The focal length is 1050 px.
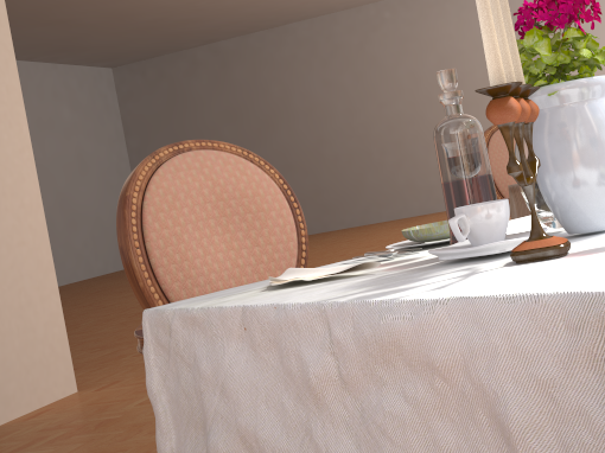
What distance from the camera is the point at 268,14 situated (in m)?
18.4

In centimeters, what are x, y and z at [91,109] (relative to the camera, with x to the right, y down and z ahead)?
(-405, -225, 2032)

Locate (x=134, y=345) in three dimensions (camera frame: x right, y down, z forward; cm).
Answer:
(-112, 79, 713)

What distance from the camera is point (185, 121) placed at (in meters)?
20.8

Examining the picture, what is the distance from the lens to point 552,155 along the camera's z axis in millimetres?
1181

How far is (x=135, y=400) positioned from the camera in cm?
490

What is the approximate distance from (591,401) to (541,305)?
0.26 ft

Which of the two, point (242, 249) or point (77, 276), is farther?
point (77, 276)

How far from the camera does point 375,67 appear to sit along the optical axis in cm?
1925

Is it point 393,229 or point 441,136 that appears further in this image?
point 393,229

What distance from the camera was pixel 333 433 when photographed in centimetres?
106

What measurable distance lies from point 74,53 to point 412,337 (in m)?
18.6

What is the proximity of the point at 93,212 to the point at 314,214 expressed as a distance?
4148 millimetres

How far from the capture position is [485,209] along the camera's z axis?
1.16 metres

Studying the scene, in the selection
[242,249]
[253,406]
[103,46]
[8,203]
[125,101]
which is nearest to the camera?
[253,406]

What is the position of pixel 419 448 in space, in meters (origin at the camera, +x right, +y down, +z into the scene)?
(0.10, 0.20, 0.95)

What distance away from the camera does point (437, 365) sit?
90 centimetres

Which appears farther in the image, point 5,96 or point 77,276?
point 77,276

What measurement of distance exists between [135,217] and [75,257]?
17.6 metres

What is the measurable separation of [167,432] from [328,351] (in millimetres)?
398

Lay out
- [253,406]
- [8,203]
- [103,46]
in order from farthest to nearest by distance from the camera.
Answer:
[103,46] → [8,203] → [253,406]

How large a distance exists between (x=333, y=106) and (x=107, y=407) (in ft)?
49.7

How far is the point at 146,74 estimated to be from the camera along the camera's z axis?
825 inches
